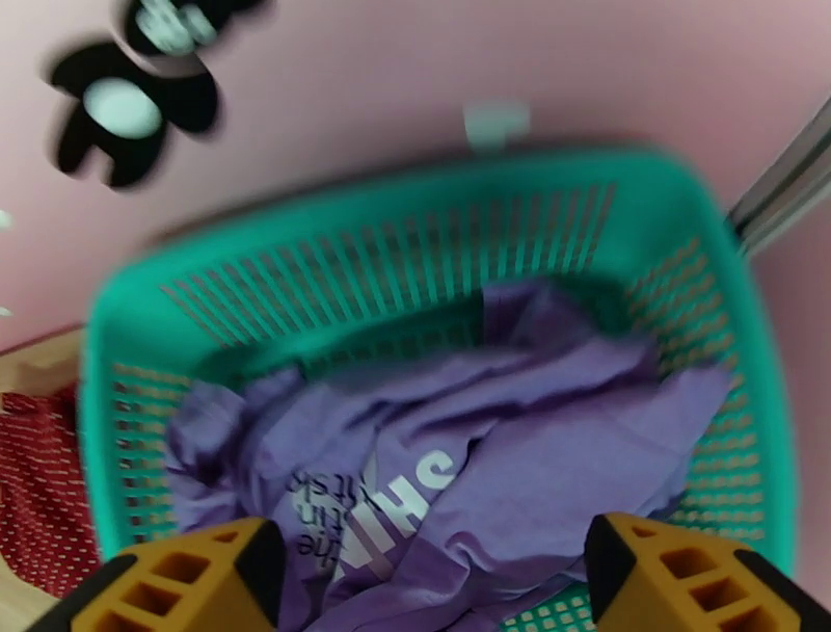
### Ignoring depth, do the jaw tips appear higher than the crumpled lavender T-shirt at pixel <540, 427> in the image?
No

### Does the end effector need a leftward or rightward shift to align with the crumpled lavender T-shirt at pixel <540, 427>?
Right

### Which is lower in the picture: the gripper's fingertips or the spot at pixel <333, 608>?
The spot at pixel <333, 608>

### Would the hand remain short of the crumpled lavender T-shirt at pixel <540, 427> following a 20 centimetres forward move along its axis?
No

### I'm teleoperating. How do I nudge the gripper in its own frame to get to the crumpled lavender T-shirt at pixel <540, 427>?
5.2 centimetres to the right / 5.0 centimetres down / 9.9 centimetres forward

